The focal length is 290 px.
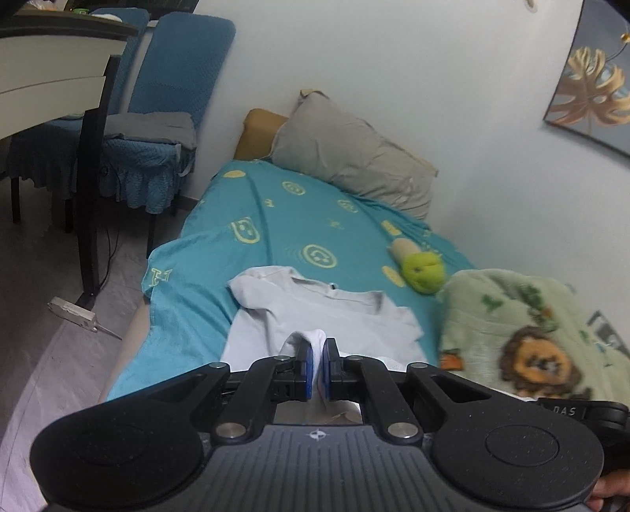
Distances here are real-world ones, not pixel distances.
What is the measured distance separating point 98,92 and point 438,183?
141.3cm

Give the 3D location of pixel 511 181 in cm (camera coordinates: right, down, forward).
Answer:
(86.7, -41.0, 105.3)

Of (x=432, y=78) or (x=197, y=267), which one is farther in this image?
(x=432, y=78)

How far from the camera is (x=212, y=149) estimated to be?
1.139 metres

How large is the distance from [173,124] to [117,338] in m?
0.768

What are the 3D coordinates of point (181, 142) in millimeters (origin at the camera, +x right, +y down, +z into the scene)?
(-438, -423, 806)

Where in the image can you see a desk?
(51, 79)

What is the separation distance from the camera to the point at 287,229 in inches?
26.07

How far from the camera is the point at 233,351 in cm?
32.7

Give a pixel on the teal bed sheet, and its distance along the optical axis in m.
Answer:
(268, 221), 0.654 m

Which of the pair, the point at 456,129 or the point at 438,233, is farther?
the point at 438,233

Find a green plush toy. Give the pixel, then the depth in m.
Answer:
(423,270), 0.700 m

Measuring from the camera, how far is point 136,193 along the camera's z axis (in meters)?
0.797

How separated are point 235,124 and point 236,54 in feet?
1.052

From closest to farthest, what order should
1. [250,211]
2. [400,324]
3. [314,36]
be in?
[400,324] < [250,211] < [314,36]

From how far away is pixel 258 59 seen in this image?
941mm

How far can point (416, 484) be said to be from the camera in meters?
0.042

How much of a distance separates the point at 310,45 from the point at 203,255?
3.347 ft

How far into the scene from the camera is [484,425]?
0.055 metres

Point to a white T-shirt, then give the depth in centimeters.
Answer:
(327,315), 44.8 centimeters

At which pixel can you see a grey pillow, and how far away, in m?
(354, 158), 1.022 m

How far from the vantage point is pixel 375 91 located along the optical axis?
1055mm
